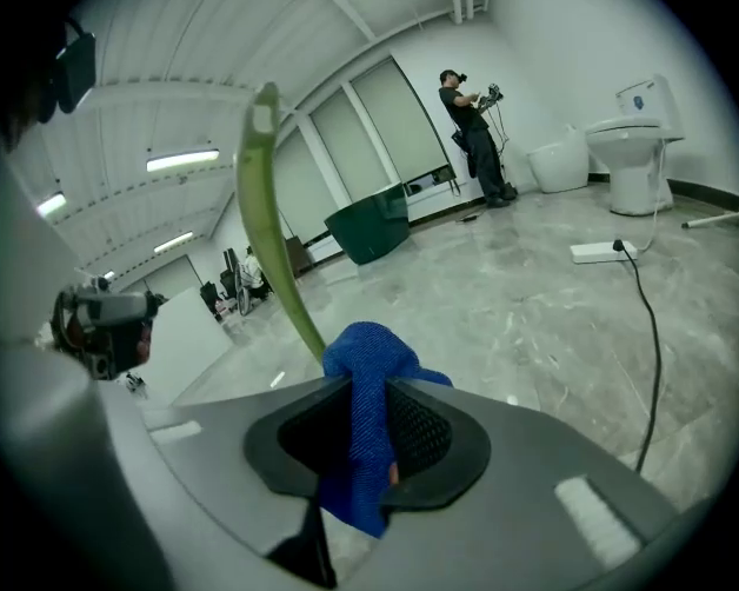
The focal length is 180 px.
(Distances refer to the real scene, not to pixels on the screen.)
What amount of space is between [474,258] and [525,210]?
84.5cm

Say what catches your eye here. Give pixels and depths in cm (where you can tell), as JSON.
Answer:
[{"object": "standing person", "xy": [472, 135], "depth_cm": 113.6}, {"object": "round toilet", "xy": [560, 160]}, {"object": "tank toilet", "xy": [636, 140]}, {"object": "toilet brush", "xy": [266, 218]}]

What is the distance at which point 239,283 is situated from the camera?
7.928 ft

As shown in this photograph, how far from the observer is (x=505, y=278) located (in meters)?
0.482

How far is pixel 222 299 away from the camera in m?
4.024

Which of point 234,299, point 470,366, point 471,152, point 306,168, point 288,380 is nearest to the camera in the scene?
point 470,366

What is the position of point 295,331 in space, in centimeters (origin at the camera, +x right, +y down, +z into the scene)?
(-38.6, 19.0, 89.0)

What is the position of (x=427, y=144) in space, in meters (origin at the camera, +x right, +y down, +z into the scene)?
(0.779, -2.019, 1.870)

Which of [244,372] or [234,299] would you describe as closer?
[244,372]

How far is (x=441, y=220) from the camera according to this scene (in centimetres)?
191.0

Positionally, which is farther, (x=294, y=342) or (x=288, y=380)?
(x=294, y=342)

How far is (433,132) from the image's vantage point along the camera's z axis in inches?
68.95

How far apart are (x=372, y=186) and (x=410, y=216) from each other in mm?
765

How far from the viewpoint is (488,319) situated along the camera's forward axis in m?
0.387

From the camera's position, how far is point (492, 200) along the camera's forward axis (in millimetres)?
1371

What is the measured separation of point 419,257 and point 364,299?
465 millimetres

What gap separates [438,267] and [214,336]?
5.305 ft

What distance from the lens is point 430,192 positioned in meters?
2.089
